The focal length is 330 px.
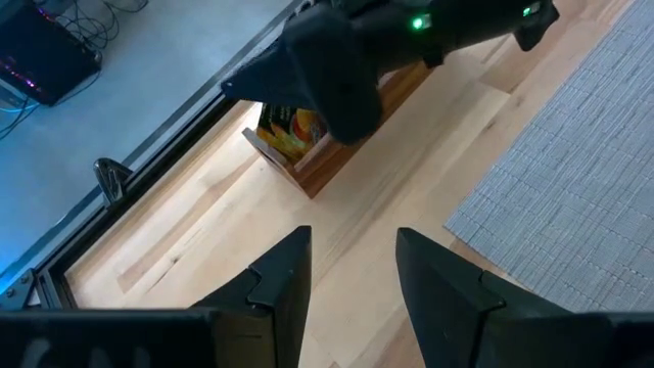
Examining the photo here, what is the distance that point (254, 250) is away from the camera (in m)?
0.334

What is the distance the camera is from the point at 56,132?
7.254ft

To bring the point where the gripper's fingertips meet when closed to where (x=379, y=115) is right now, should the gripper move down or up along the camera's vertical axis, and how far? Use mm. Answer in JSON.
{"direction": "up", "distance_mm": 54}

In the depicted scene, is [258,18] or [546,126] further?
[258,18]

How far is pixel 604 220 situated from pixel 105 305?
480mm

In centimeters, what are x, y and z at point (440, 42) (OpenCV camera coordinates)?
(6.6, -8.6, 19.6)

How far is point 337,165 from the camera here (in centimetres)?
34.0

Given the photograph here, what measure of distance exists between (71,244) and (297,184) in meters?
0.301

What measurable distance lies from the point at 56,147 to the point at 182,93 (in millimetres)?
929

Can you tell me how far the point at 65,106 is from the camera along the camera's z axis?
2320 millimetres

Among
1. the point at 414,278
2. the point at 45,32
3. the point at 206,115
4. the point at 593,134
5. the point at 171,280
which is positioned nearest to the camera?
the point at 414,278

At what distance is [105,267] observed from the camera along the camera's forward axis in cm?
38.2

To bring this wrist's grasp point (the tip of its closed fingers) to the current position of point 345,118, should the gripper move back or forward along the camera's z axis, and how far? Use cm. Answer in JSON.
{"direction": "forward", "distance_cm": 5.0}

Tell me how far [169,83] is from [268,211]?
7.021 ft

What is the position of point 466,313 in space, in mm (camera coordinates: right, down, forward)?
(27, 25, 64)

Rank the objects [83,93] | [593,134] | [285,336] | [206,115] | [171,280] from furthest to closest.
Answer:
[83,93], [206,115], [171,280], [593,134], [285,336]

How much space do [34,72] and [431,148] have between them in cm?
282.4

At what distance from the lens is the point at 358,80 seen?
15.1 centimetres

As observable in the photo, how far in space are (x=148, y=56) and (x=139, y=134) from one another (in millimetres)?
721

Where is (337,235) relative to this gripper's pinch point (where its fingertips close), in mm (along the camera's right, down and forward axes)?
(-2, 27, 206)

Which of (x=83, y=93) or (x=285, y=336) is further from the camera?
(x=83, y=93)

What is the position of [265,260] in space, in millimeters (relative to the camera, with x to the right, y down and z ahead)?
(-15, 18, 80)

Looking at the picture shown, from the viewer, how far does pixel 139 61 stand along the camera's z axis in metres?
2.335

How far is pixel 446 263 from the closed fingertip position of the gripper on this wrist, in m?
0.036

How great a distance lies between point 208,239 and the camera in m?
0.357

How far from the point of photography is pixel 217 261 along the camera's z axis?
1.121 feet

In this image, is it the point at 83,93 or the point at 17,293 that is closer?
the point at 17,293
